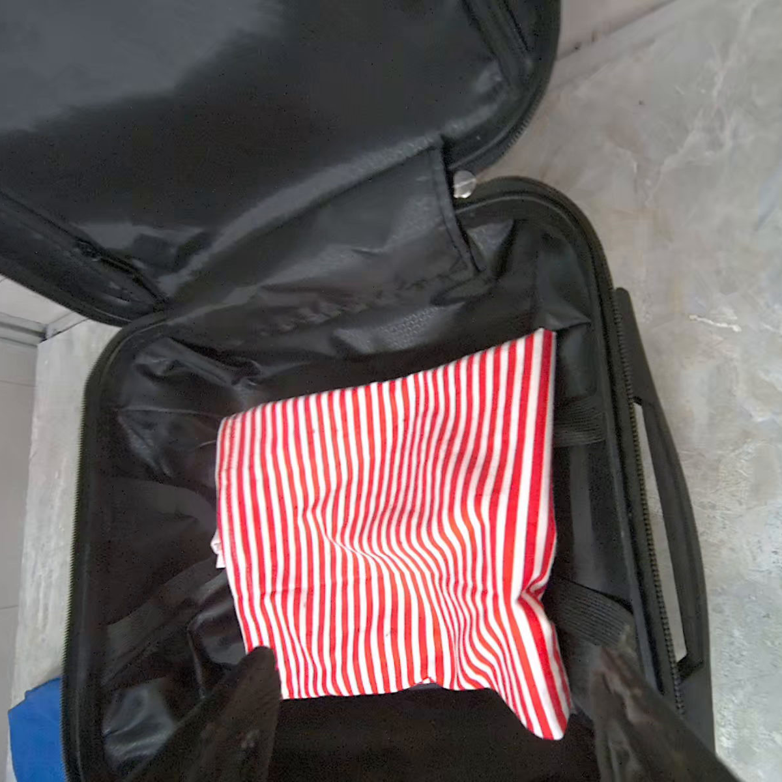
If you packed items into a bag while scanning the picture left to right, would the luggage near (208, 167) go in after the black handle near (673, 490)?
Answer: no
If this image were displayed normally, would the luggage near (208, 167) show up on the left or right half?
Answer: left
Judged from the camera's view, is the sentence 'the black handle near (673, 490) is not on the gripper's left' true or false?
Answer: true
